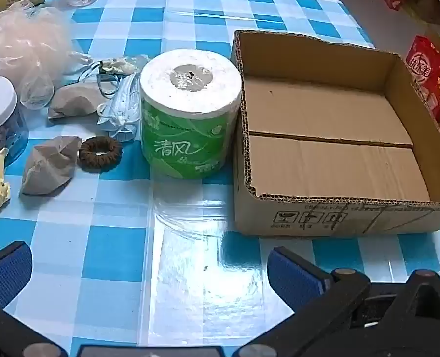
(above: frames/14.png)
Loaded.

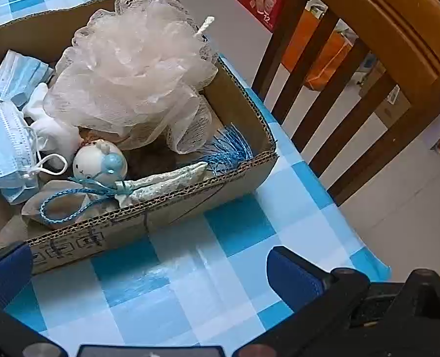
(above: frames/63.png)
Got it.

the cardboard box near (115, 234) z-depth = 27 centimeters
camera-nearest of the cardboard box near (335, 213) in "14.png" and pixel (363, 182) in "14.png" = The cardboard box near (335, 213) in "14.png"
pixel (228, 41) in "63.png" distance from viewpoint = 166 centimeters
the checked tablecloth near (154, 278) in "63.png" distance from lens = 30 centimeters
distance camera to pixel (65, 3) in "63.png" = 47 centimeters
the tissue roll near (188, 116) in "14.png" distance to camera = 32 centimeters
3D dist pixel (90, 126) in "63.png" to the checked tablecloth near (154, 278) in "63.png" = 14 centimeters
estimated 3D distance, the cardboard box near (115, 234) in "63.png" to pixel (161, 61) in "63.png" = 14 centimeters
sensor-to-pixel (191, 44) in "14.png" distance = 55 centimeters
